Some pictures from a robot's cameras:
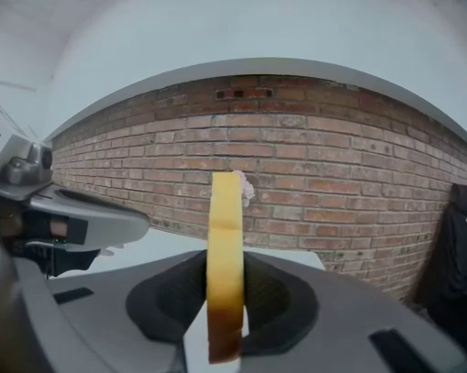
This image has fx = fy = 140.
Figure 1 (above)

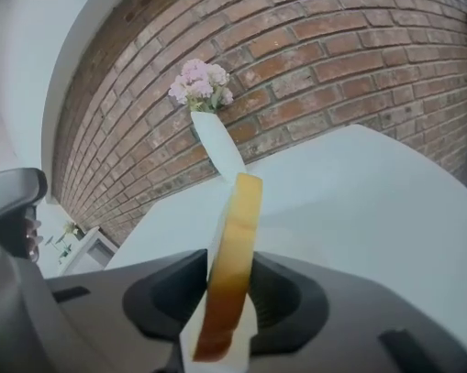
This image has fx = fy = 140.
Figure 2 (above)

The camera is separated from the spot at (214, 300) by 0.080 m.
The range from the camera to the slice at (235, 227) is 0.096 m.
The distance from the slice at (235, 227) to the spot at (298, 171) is 0.238 m.
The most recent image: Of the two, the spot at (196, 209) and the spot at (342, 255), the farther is the spot at (196, 209).
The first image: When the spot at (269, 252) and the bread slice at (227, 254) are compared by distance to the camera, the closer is the bread slice at (227, 254).
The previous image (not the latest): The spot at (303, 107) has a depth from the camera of 0.441 m.
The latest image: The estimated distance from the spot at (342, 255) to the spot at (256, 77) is 0.384 m.
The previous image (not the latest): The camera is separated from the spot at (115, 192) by 0.658 m.
